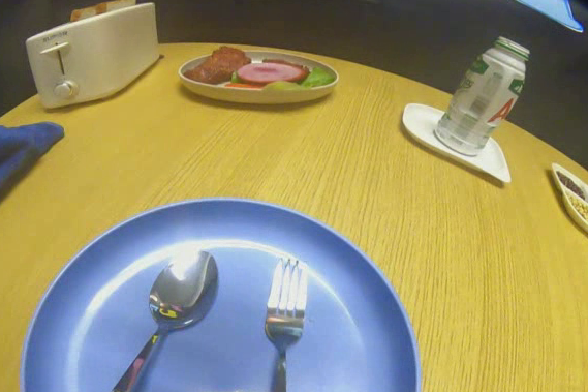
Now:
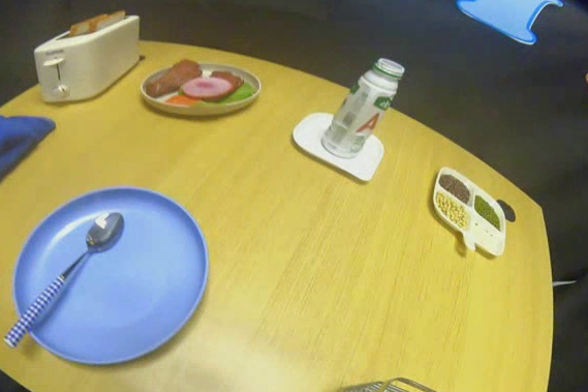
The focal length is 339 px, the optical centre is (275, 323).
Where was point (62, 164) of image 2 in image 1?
[84, 180]
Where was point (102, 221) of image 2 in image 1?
[184, 270]
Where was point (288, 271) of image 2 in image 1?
[488, 317]
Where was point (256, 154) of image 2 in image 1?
[373, 152]
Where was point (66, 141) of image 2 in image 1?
[83, 149]
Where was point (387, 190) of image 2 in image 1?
[524, 194]
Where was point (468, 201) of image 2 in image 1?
[586, 199]
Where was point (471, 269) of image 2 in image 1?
out of view
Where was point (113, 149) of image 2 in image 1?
[161, 152]
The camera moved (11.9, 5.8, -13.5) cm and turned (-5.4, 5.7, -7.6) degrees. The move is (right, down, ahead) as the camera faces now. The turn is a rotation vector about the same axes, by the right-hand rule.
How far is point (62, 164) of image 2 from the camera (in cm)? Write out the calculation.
Match in image 1: (84, 180)
Lens distortion: too large to triangulate
Depth: about 34.5 cm
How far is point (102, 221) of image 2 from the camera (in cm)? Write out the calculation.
Match in image 1: (184, 270)
Lens distortion: too large to triangulate
Depth: about 31.0 cm
